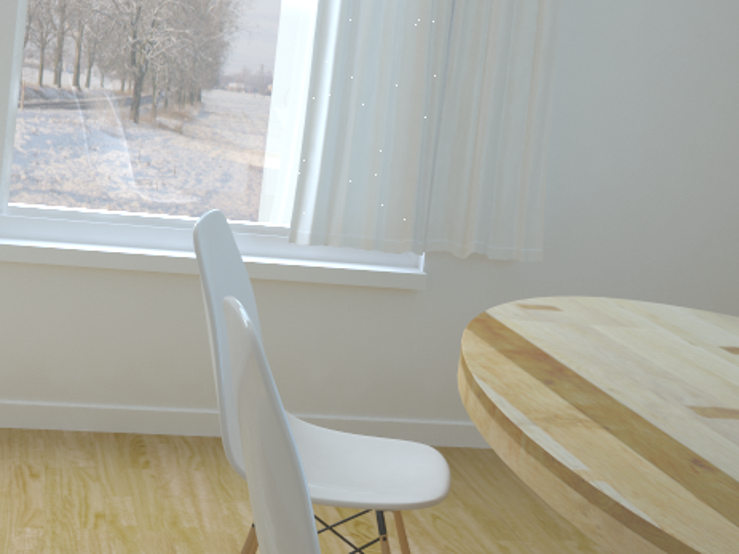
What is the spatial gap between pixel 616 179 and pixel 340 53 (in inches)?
39.7

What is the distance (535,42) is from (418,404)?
1175 mm

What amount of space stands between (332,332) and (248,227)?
41cm

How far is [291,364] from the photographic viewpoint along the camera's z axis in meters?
4.33

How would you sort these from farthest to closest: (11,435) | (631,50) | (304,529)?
(631,50) > (11,435) > (304,529)

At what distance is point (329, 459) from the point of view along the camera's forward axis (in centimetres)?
272

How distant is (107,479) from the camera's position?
381 centimetres

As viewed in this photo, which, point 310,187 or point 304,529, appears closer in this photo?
point 304,529

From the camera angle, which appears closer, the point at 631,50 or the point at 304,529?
the point at 304,529

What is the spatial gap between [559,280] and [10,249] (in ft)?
5.56

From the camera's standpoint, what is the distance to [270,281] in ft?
14.0

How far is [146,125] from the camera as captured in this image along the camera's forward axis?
4.17m

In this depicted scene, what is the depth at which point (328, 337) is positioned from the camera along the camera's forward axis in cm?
434

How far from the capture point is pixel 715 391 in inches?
95.0

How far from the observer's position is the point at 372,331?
437 centimetres

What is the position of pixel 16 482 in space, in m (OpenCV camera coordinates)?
(-0.91, 0.53, 3.70)

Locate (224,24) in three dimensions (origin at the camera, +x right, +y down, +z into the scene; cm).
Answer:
(-43, -75, 416)

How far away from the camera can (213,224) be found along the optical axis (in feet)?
8.49

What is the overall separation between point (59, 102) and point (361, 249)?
102cm

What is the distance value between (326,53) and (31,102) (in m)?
0.88

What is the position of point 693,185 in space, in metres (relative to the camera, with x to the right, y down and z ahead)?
(1.04, -0.29, 4.55)

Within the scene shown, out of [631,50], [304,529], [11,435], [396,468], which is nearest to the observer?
[304,529]

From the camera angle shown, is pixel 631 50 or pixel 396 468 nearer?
pixel 396 468
